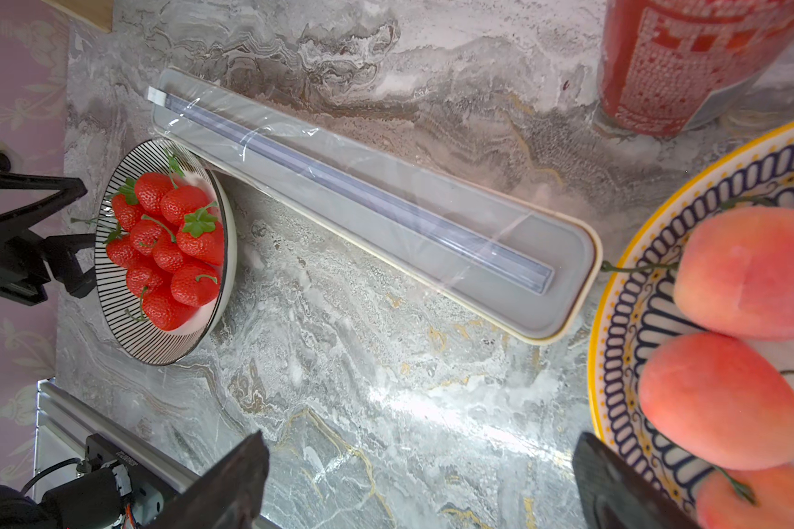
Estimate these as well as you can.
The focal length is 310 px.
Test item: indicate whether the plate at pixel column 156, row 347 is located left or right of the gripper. left
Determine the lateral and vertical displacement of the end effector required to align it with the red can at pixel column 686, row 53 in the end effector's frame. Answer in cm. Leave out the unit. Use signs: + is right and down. (8.7, -10.2)
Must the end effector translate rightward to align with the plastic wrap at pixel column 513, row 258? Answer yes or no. yes
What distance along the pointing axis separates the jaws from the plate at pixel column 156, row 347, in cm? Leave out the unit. 20.1
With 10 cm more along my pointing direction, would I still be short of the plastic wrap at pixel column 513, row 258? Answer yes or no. no
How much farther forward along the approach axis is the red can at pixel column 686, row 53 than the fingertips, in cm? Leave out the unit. 5.9
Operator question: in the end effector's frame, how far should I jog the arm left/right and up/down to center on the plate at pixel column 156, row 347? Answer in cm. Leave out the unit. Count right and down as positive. (-28.0, 12.7)
